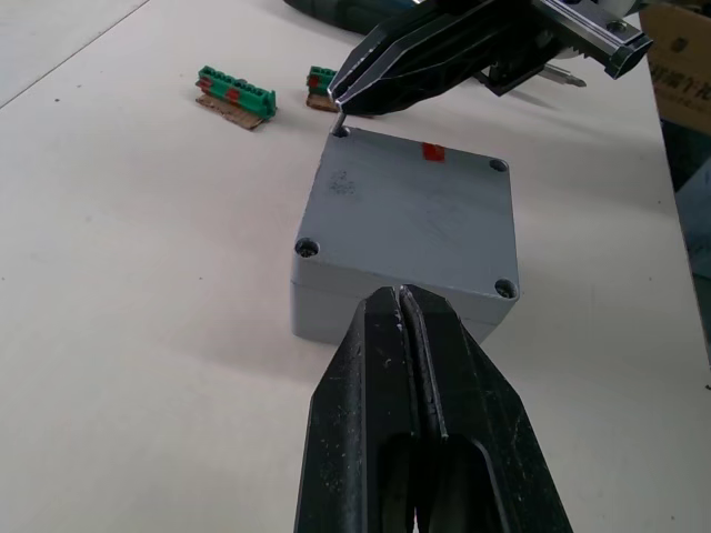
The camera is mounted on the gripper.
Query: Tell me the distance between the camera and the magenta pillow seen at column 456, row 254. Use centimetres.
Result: No magenta pillow in view.
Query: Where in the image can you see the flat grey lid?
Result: column 412, row 223
